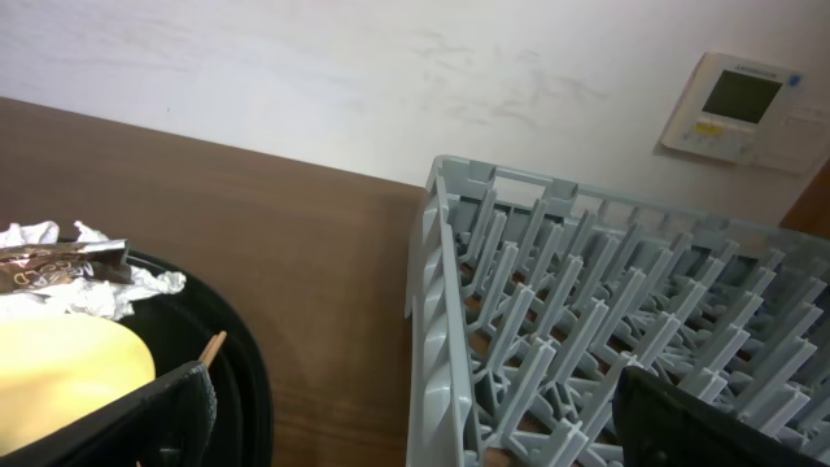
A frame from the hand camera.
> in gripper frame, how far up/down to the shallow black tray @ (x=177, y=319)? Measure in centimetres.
down: 11.5 centimetres
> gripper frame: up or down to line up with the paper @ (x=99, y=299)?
down
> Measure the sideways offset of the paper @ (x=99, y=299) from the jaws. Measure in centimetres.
left: 22.1 centimetres
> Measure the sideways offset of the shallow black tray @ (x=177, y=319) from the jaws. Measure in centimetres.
left: 17.4 centimetres
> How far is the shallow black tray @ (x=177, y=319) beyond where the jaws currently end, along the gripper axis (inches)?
about 7.1 inches
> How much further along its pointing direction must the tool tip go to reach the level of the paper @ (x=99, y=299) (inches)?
about 6.8 inches
